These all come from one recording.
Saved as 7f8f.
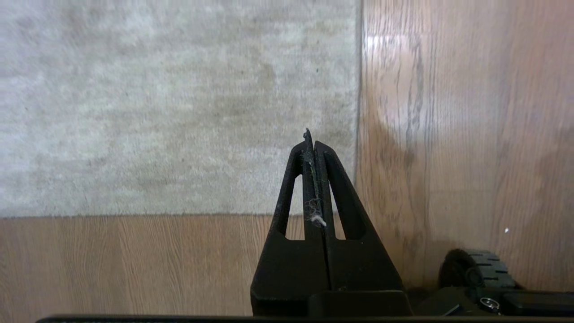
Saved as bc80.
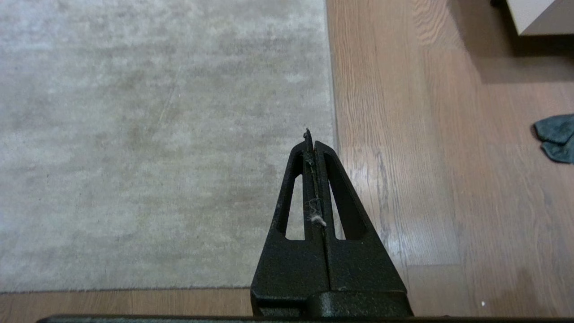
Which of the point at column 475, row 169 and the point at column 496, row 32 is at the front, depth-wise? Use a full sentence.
Between the point at column 475, row 169 and the point at column 496, row 32, the lens is nearest to the point at column 475, row 169.
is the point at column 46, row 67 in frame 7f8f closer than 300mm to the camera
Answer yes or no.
No.
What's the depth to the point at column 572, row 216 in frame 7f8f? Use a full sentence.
The camera is separated from the point at column 572, row 216 in frame 7f8f by 572mm.
